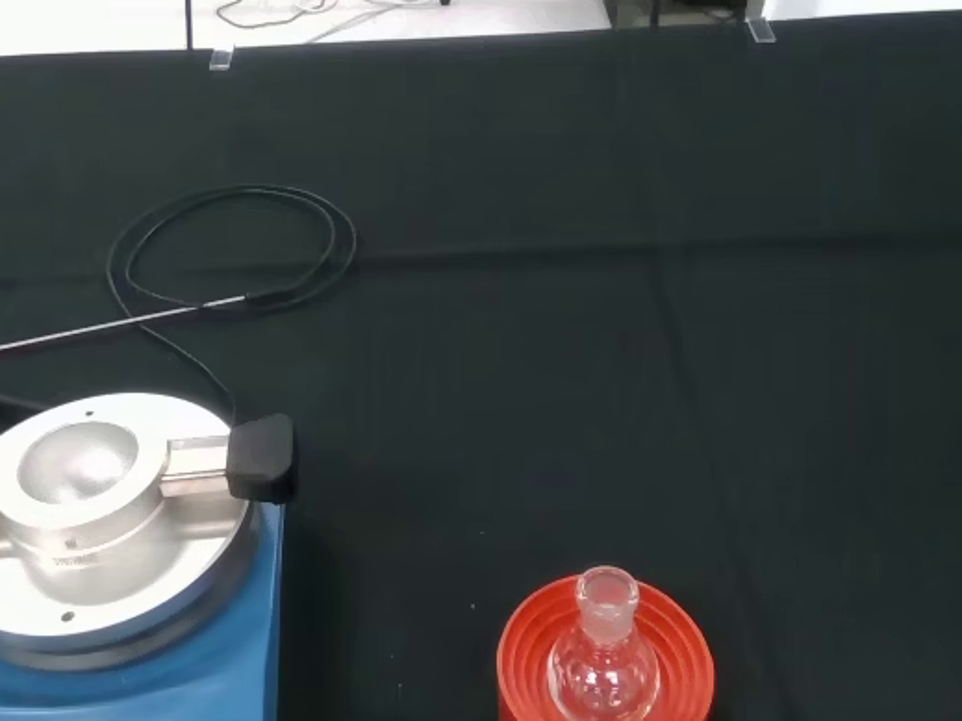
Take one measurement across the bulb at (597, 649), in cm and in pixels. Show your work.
Physical size ≈ 4.4 cm
Edges: (553, 649), (653, 649)
Size in the image = 653 − 553 = 100 px
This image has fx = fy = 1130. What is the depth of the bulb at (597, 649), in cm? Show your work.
Depth = focal length × physical size ÷ size in the image = 1130 × 4.4 ÷ 100 = 49.7 cm
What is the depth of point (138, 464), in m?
0.497
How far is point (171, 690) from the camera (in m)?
0.480
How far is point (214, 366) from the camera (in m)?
0.720
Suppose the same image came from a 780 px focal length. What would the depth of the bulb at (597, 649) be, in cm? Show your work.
Depth = focal length × physical size ÷ size in the image = 780 × 4.4 ÷ 100 = 34.3 cm
